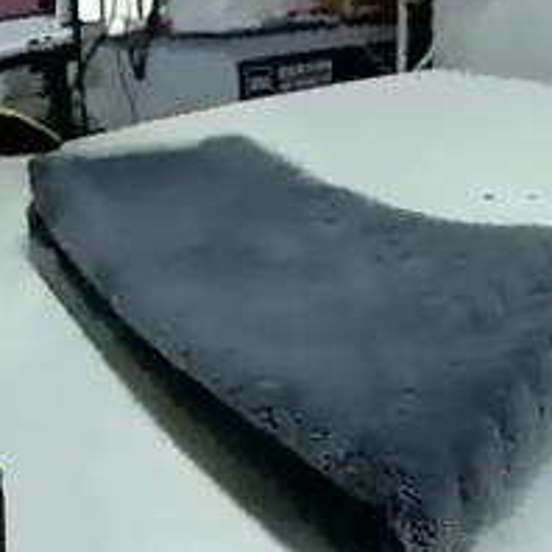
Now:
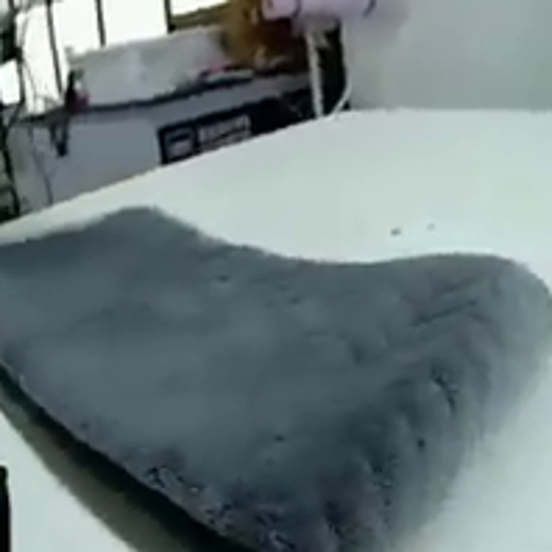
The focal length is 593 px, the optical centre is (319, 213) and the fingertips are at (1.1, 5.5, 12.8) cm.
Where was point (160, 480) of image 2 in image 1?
[273, 420]
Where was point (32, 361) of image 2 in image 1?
[125, 279]
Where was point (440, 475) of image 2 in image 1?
[547, 448]
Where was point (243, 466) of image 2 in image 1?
[371, 416]
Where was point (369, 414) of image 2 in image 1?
[498, 378]
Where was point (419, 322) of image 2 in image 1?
[535, 291]
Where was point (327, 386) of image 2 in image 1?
[441, 346]
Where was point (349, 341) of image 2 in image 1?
[467, 303]
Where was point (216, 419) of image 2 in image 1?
[327, 366]
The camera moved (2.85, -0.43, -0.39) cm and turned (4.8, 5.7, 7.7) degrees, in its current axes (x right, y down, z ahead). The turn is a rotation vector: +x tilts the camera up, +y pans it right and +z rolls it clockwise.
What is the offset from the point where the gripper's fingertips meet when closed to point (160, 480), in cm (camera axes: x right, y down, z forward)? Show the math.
Same point in image 1: (273, 420)
Lens distortion: too large to triangulate
Depth by eye ~ 16.7 cm
Right of the camera ~ -5.0 cm
Down from the camera ~ 8.4 cm
Offset = (right, down, depth) - fingertips = (-5.0, 8.4, 16.7) - (1.1, 5.5, 12.8) = (-6.1, 2.9, 3.9) cm
Between the fingers? no
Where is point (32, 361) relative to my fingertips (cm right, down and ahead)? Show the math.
Same point in image 1: (125, 279)
Lens distortion: too large to triangulate
Depth by eye ~ 25.1 cm
Right of the camera ~ -13.6 cm
Down from the camera ~ 7.0 cm
Offset = (right, down, depth) - fingertips = (-13.6, 7.0, 25.1) - (1.1, 5.5, 12.8) = (-14.7, 1.5, 12.3) cm
Between the fingers? no
